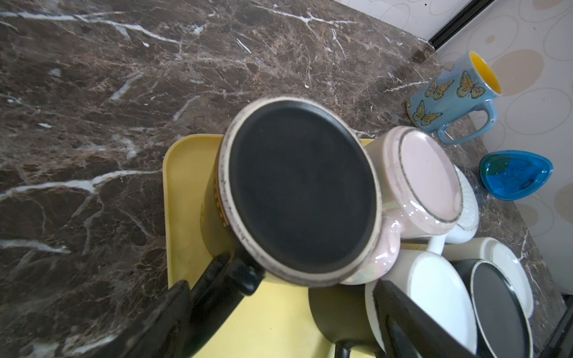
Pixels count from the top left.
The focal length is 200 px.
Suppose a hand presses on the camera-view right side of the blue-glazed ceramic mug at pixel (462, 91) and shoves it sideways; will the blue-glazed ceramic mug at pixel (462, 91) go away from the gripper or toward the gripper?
toward the gripper
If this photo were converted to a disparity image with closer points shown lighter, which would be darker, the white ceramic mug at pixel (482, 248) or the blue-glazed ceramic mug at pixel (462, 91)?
the blue-glazed ceramic mug
